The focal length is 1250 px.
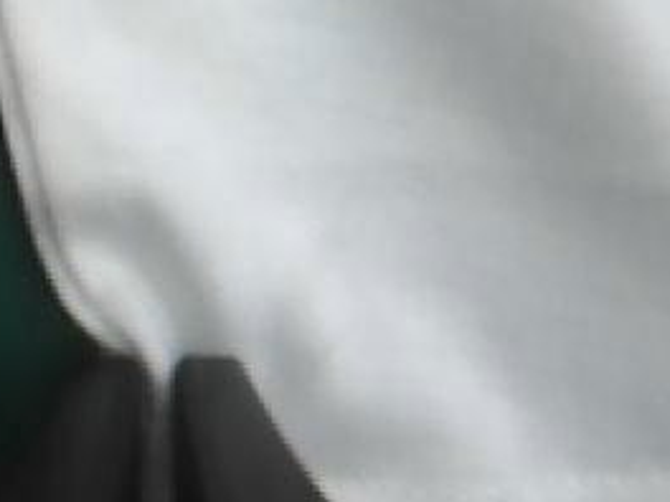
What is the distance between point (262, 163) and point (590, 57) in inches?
1.28

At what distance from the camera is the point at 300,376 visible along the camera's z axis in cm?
11.9

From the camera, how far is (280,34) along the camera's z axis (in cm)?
11.4

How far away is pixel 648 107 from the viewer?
124 millimetres

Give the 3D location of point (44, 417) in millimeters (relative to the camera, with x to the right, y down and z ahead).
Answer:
(-26, 15, 113)

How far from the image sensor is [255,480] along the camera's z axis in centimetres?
9.4

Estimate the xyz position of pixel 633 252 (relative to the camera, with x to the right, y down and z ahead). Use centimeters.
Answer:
(2.9, 0.0, 12.9)

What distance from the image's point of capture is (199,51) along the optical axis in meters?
0.112

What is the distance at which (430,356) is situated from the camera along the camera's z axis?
124mm

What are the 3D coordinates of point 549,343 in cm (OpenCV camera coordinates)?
(2.1, 0.9, 12.9)

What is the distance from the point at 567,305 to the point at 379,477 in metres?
0.025

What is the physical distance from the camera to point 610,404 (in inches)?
5.21

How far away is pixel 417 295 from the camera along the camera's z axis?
0.405ft

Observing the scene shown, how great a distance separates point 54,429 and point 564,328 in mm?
54

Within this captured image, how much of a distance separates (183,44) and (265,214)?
1.7 centimetres

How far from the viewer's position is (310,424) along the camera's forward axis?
0.121 meters

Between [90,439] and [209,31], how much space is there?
0.038 metres
